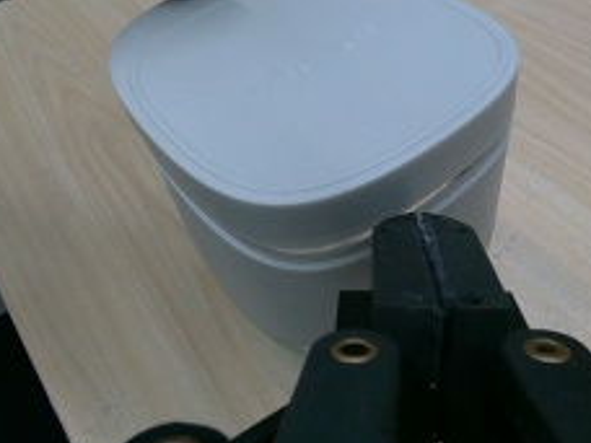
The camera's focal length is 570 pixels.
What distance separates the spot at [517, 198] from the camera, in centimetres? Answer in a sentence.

The camera's distance to the spot at [517, 198] comes out to 23.2cm.

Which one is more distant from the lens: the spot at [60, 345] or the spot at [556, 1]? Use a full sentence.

In terms of distance to the camera, between the spot at [60, 345] and the spot at [556, 1] the larger belongs to the spot at [556, 1].

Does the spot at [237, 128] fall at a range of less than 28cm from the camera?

yes

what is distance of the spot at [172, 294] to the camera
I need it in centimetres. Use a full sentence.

The picture puts the spot at [172, 294] at a depth of 22.9cm.

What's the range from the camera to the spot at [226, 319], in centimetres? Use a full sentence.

Seen from the camera, the spot at [226, 319] lies at a depth of 21.8cm.

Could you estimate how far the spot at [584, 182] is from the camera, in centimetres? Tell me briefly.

The spot at [584, 182] appears at a camera distance of 23.2cm.

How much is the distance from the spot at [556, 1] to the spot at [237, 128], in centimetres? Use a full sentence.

Measured point to point, the spot at [556, 1] and the spot at [237, 128] are 28.3cm apart.

